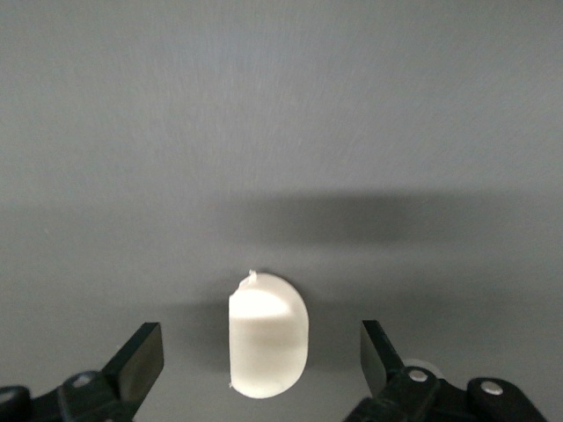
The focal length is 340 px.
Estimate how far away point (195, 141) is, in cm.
19.3
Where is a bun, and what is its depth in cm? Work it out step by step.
Location: (266, 334)
Edges: (269, 273), (269, 396)
Size in pixels = 396 - 273 = 123 px
Real size ≈ 6.7 cm
Distance = focal length * real size / size in pixels = 340 * 6.7 / 123 = 18.5 cm
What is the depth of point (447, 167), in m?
0.186
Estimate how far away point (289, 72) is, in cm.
18.3
